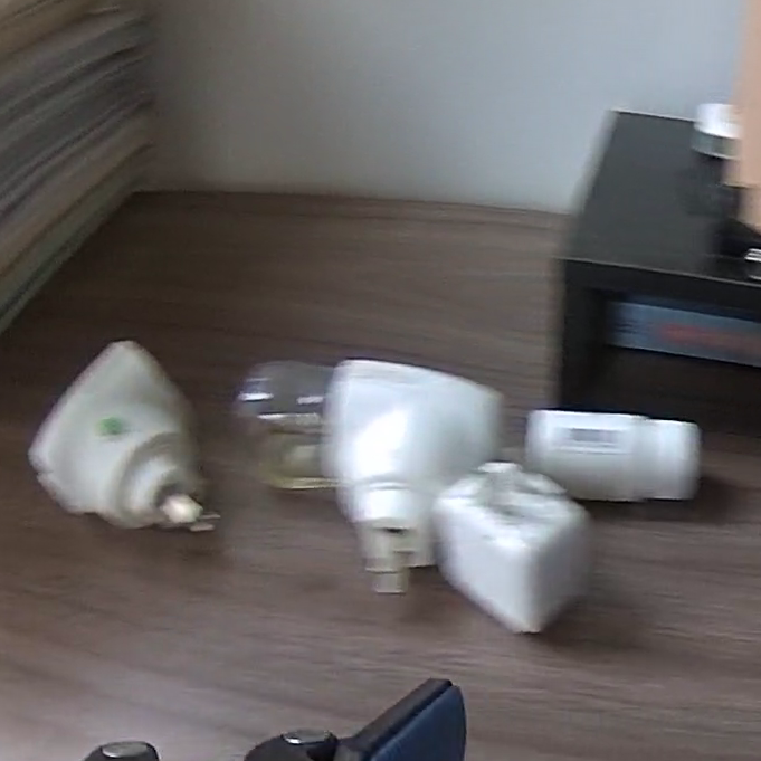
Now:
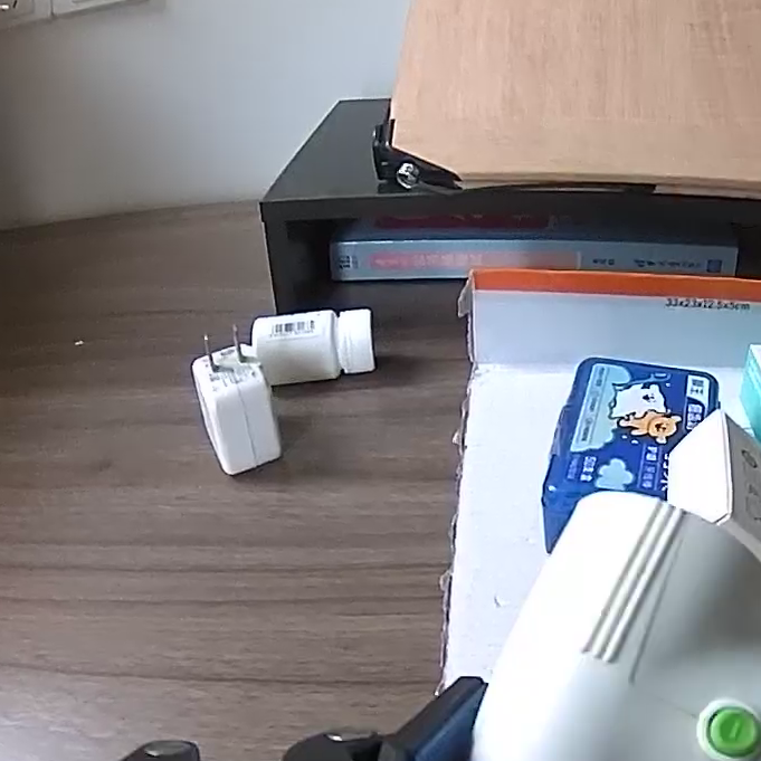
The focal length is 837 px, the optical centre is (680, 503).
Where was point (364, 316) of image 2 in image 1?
[682, 431]
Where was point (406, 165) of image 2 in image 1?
[759, 252]
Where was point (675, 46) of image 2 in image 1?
out of view
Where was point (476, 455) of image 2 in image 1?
out of view
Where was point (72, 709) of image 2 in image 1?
out of view
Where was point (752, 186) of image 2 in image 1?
out of view
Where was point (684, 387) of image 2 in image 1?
out of view
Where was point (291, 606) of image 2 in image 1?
out of view
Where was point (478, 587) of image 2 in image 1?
out of view
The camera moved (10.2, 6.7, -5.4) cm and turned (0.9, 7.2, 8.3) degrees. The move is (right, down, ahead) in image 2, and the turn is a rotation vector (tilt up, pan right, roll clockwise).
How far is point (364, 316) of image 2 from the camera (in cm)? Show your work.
In image 1: (682, 431)
Lens distortion: too large to triangulate
Depth by eye ≈ 34.9 cm
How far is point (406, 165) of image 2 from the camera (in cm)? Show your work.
In image 1: (759, 252)
Lens distortion: too large to triangulate
Depth by eye ≈ 33.6 cm
